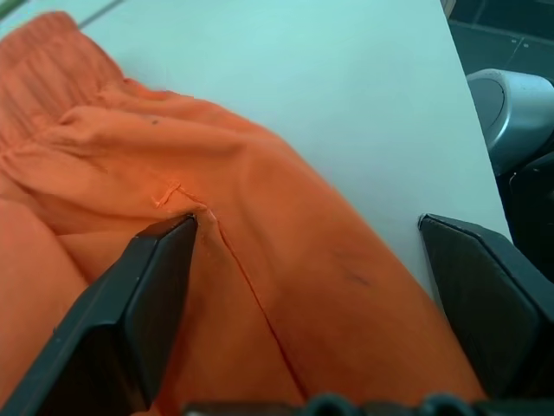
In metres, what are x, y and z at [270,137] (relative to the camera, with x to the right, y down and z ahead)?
(-0.002, -0.022, 0.108)

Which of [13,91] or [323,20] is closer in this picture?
[13,91]

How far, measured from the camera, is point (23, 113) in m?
0.118

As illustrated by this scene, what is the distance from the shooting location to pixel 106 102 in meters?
0.121

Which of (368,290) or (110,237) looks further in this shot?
(110,237)

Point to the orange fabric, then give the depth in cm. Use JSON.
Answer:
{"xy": [260, 259], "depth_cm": 9.2}

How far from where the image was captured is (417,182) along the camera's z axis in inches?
4.44

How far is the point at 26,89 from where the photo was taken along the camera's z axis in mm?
119

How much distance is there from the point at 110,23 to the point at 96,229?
13.5 centimetres

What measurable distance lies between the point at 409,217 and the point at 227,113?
68 millimetres

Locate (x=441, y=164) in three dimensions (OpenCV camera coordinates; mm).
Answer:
(55, -14, 115)

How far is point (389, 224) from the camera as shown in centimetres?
10.8

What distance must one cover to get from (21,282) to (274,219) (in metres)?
0.067

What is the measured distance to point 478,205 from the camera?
106mm

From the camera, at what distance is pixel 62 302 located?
8.4 cm

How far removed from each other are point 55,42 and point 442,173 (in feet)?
0.468

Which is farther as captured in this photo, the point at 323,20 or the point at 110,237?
the point at 323,20

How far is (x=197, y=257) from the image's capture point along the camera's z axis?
0.318 ft
